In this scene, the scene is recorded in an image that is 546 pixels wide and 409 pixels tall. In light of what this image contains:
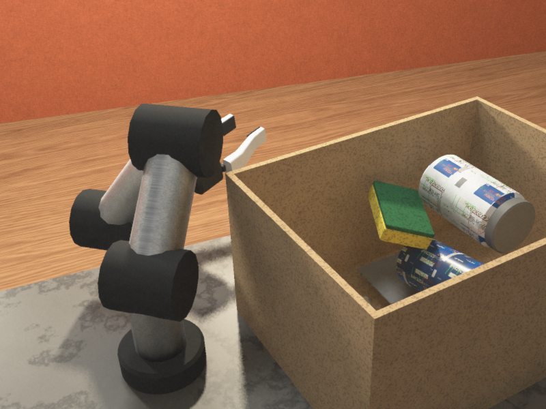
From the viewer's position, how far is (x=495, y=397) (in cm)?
78.0

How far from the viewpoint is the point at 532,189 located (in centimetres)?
92.5

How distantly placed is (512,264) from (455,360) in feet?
0.380

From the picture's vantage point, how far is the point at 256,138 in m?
1.045

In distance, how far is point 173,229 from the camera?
0.774 metres

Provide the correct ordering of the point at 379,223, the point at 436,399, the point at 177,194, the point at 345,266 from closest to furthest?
the point at 436,399 → the point at 177,194 → the point at 379,223 → the point at 345,266

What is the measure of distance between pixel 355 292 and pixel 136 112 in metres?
0.345

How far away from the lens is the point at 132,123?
0.789 metres

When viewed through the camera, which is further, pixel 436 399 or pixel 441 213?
pixel 441 213

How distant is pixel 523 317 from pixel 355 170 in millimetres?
296

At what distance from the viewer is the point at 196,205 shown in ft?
9.179

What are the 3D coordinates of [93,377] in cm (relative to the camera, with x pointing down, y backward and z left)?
(21.5, -84.6, 22.2)

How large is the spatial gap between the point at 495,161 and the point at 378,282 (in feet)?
0.797

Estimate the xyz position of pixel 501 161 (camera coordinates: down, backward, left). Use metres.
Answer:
(-0.061, -0.962, -0.321)

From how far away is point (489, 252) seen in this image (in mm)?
1024

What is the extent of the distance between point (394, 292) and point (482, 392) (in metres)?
0.187

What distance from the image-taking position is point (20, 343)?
0.902m

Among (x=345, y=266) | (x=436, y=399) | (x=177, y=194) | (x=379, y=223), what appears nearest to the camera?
(x=436, y=399)

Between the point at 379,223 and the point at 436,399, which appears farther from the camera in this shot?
the point at 379,223

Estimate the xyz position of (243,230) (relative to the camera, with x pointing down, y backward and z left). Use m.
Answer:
(0.032, -0.824, 0.036)

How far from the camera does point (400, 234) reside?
32.91 inches

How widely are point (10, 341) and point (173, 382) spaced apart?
25.1 cm
